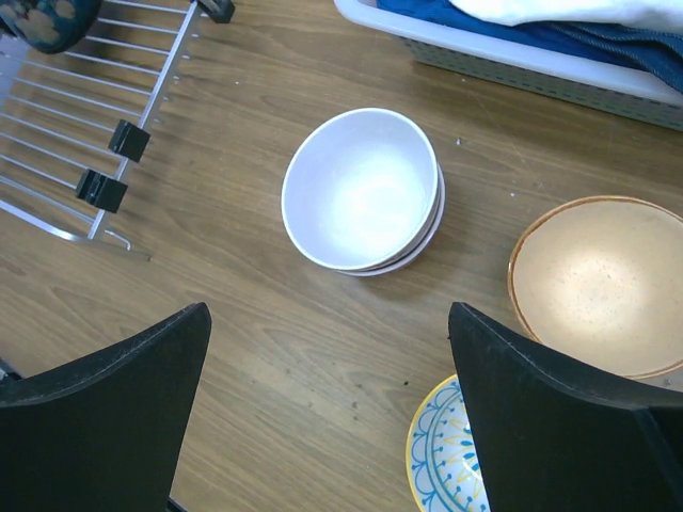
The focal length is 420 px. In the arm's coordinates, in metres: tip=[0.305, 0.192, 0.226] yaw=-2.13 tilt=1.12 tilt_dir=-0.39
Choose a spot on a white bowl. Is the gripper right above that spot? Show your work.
White bowl: at (361, 180)
Going straight down, the gripper lands at: (421, 334)
Gap right in the picture ≈ -0.034 m
Gap up in the picture ≈ 0.119 m
Picture right, in the arm's axes = (cos(yaw), sin(yaw)) = (cos(-2.13), sin(-2.13)) = (-0.531, -0.848)
Picture up, in the arm's axes = (-sin(yaw), cos(yaw)) = (0.848, -0.531)
Move = gap right × picture right + gap up × picture up = -0.034 × (-0.531, -0.848) + 0.119 × (0.848, -0.531) = (0.119, -0.034) m
New position = tip + move = (0.305, 0.192) + (0.119, -0.034) = (0.424, 0.158) m
Distance to move = √(0.119² + (-0.034)²) = 0.124 m
Lined up (within 0.02 m)? 0.124 ≥ 0.02, so no
